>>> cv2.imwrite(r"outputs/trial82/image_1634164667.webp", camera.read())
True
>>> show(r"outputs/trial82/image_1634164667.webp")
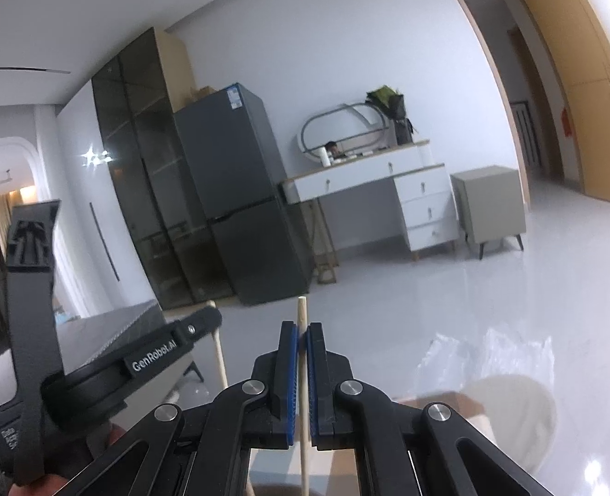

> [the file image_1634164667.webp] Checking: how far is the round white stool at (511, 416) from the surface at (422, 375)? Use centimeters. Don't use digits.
forty-six centimetres
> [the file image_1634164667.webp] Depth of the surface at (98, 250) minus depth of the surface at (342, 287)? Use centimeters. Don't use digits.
forty-one centimetres
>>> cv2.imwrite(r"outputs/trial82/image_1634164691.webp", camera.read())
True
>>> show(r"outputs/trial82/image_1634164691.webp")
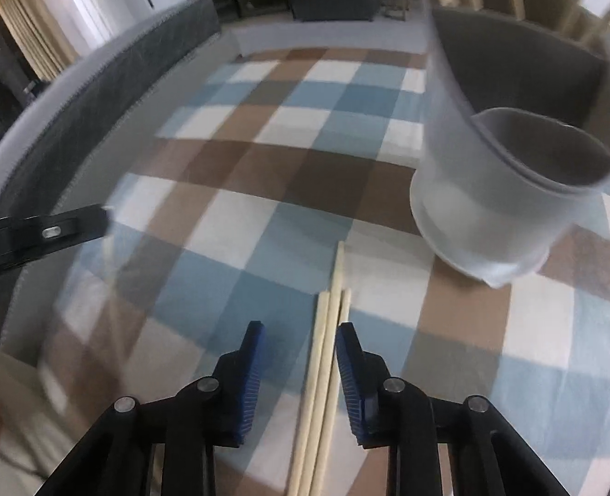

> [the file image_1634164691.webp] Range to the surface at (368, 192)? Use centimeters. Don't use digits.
twenty-two centimetres
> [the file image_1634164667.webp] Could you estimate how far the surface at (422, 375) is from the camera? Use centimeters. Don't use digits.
eighty-three centimetres
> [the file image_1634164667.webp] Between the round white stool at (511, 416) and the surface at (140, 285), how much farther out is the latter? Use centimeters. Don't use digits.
one hundred eighty centimetres
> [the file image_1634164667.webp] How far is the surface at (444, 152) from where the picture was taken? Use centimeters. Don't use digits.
one hundred eighty-three centimetres
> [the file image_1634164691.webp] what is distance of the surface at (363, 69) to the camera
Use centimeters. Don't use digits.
thirty-one centimetres
